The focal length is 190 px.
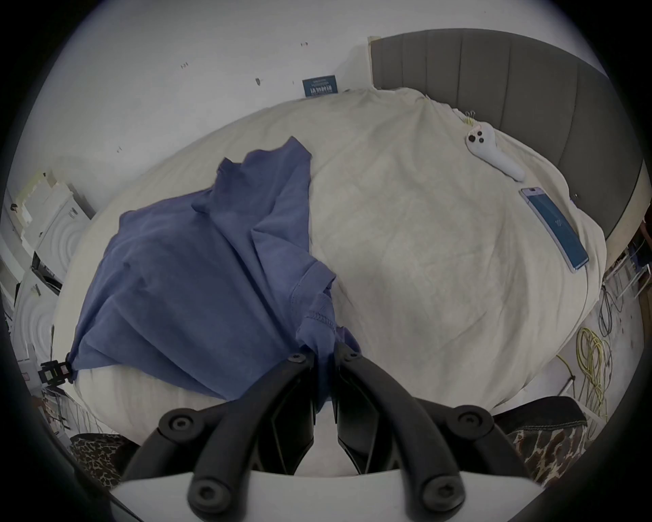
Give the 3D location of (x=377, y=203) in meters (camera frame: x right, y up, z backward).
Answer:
(0.055, 0.064, -0.199)

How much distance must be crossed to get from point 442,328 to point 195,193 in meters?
0.41

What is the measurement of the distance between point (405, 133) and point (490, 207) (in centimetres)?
20.3

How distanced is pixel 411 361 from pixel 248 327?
0.431 feet

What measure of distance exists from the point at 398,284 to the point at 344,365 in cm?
9.1

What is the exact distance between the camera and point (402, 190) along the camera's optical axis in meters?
0.20

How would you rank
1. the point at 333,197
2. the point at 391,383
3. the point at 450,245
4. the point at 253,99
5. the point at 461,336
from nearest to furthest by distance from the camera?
the point at 391,383, the point at 461,336, the point at 450,245, the point at 333,197, the point at 253,99

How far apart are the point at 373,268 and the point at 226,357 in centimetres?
14.6

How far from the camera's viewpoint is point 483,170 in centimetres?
21.4

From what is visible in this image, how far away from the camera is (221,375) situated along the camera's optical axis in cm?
12.8

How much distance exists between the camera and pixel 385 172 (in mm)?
227

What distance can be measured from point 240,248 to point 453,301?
0.665 ft

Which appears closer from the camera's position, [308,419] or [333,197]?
[308,419]

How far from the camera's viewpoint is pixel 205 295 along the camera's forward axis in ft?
0.54

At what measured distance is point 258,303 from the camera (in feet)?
0.51

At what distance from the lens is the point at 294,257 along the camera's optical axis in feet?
0.53

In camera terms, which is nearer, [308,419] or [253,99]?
[308,419]

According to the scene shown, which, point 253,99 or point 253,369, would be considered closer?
point 253,369

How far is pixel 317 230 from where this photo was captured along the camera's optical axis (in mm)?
190

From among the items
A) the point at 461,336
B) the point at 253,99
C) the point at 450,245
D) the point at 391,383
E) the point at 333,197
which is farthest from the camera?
the point at 253,99

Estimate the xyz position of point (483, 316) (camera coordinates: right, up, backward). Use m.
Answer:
(0.127, -0.044, -0.118)

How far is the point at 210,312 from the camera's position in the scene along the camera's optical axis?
6.12 inches

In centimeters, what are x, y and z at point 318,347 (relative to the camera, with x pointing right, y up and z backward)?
(-0.5, -4.6, -9.8)
